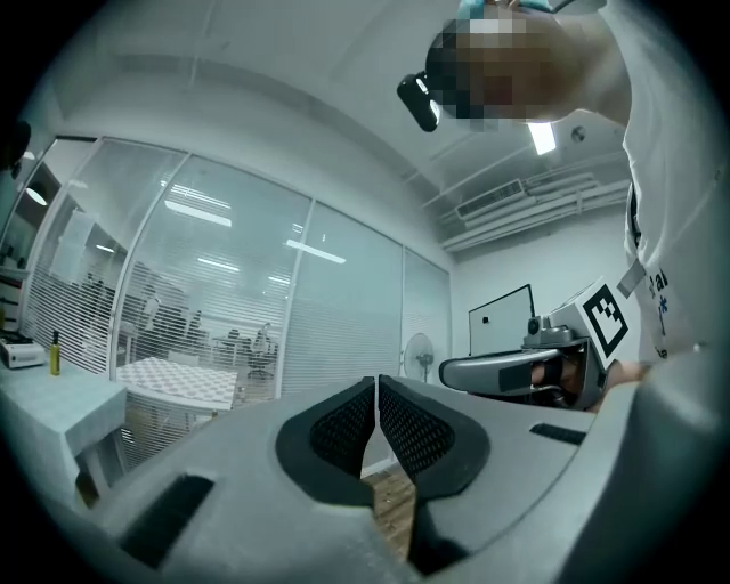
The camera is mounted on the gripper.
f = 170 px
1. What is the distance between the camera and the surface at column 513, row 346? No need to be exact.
Looks like 120 cm.
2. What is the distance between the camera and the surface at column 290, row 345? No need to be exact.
Looks like 105 cm.
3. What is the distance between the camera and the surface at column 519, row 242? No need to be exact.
Looks like 195 cm.
